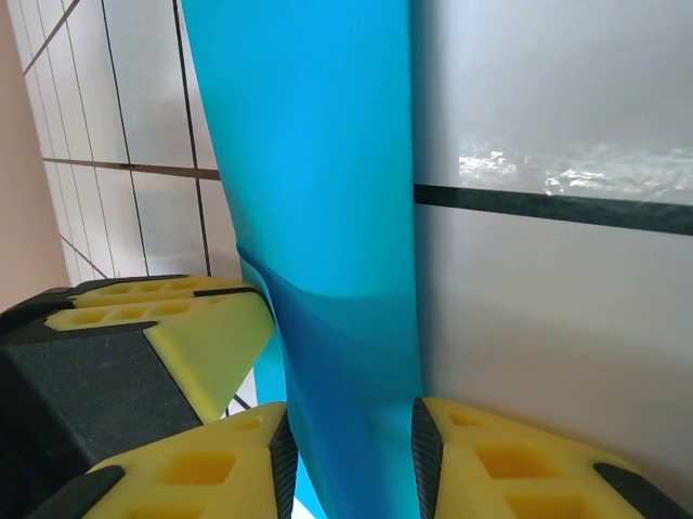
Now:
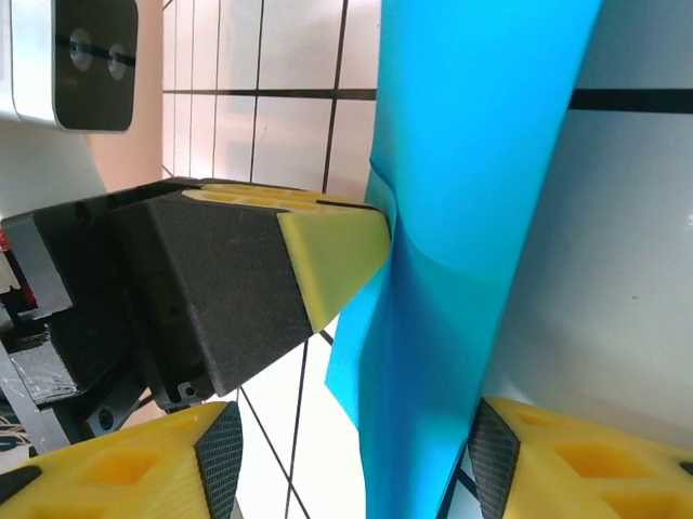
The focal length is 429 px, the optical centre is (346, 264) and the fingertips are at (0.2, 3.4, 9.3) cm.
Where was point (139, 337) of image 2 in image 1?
[29, 478]
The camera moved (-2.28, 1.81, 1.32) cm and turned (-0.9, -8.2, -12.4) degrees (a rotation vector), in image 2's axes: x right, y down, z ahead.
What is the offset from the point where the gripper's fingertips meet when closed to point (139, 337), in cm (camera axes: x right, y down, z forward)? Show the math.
Same point in image 1: (29, 478)
Lens distortion: small
With the camera's turn undone = (29, 478) rotated by (0.9, 8.2, 12.4) degrees = (84, 391)
Disparity in x = 84 - 139 = -55 px
Pixels from centre = 84 - 346 = -262 px
Depth = (focal length * move right - pixels from centre * move ahead) / disparity = (429 * (-2.28) - (-262) * 1.32) / (-55) = (-978.12 - (-345.84)) / (-55) = -632.28 / (-55) = 11.5 cm
Right of the camera = (x - centre x) * depth / focal length = (139 - 346) * 11.5 / 429 = -5.5 cm
Down from the camera = (y - centre y) * depth / focal length = (337 - 264) * 11.5 / 429 = 2.0 cm
From the fingertips = (right, down, depth) - fingertips = (-5.5, 2.0, 11.5) - (0.2, 3.4, 9.3) = (-5.7, -1.4, 2.2) cm
Between the fingers? no
